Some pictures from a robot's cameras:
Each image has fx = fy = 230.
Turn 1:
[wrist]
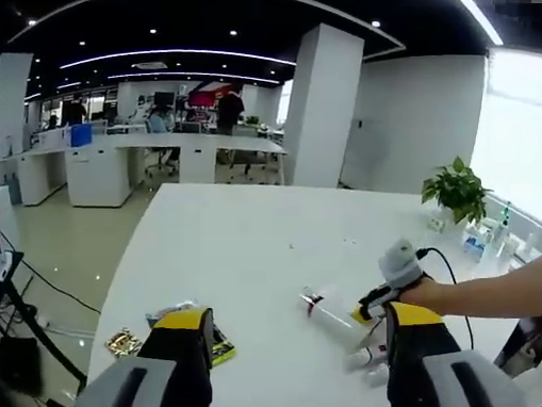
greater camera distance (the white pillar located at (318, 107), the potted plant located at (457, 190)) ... white pillar
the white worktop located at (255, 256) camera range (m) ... 0.60
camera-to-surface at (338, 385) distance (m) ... 0.26
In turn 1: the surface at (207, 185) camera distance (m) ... 1.09
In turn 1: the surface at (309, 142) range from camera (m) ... 2.83
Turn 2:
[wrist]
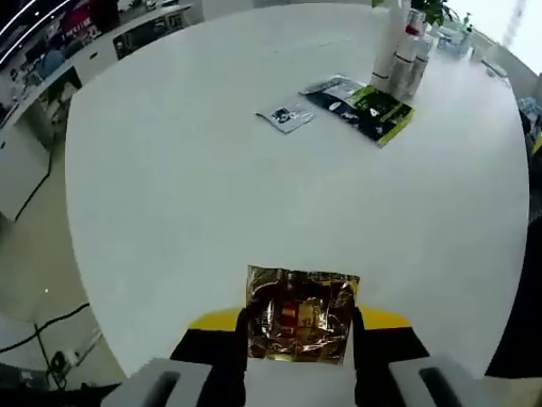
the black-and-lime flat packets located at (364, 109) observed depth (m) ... 0.29
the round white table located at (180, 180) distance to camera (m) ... 0.25
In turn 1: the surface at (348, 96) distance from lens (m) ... 2.67
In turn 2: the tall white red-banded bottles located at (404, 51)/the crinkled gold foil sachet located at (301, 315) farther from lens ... tall white red-banded bottles
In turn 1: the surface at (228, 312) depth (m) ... 0.41
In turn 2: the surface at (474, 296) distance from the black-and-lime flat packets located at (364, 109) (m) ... 0.29
